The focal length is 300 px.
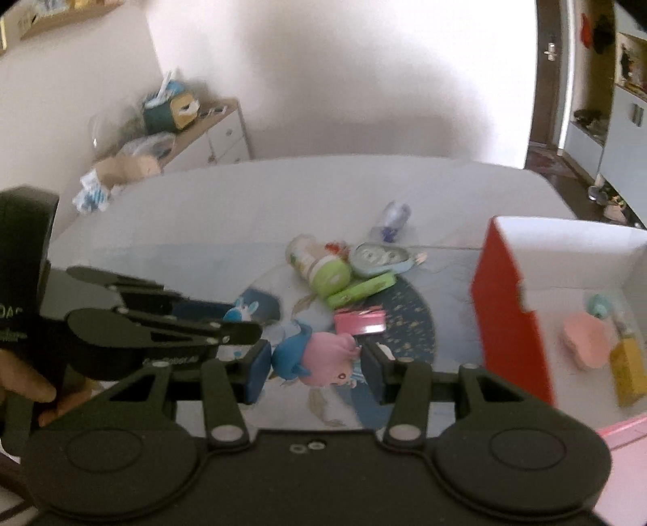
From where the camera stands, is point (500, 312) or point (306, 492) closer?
point (306, 492)

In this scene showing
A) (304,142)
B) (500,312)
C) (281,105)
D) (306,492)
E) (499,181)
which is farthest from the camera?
(304,142)

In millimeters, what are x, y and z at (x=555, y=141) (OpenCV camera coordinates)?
(2199, -1272, 1947)

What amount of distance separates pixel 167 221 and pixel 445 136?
41.79 inches

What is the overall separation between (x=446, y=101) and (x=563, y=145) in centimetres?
207.6

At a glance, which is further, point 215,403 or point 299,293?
point 299,293

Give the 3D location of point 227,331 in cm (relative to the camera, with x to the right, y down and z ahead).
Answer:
(-6.0, 3.5, 19.0)

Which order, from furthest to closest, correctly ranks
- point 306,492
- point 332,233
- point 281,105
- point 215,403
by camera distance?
point 281,105 > point 332,233 > point 215,403 > point 306,492

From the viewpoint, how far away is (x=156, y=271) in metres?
0.43

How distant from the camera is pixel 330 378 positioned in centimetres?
13.8

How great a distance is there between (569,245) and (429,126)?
0.99 m

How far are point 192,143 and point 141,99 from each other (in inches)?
15.56

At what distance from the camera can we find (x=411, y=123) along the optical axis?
1.04 meters

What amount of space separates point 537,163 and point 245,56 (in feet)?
7.57

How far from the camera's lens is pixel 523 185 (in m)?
0.45

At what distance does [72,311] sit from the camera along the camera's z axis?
0.384 ft

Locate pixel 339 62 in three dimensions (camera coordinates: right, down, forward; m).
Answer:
(0.076, -0.795, 0.909)

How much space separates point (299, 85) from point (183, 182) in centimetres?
68.2

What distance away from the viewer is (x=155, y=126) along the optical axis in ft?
2.80

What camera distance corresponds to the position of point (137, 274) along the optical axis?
0.43m

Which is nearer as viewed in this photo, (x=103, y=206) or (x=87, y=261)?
(x=87, y=261)

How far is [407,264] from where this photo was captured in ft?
1.12

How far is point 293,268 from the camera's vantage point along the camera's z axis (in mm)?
384
